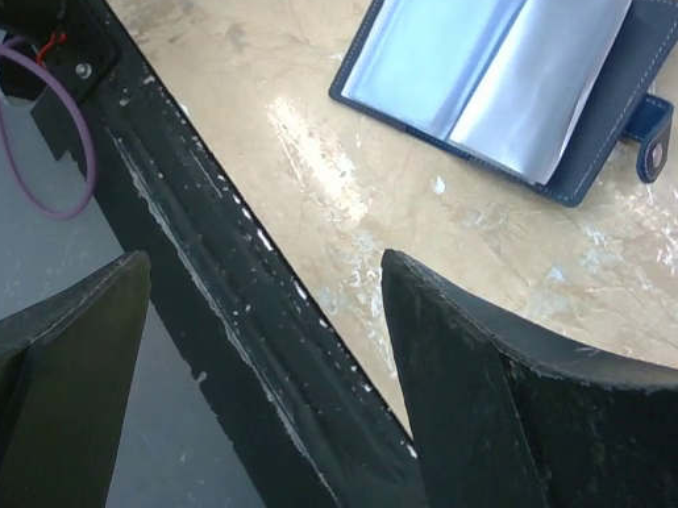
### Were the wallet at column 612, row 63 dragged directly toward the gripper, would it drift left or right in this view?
left

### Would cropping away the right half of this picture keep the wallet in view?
no

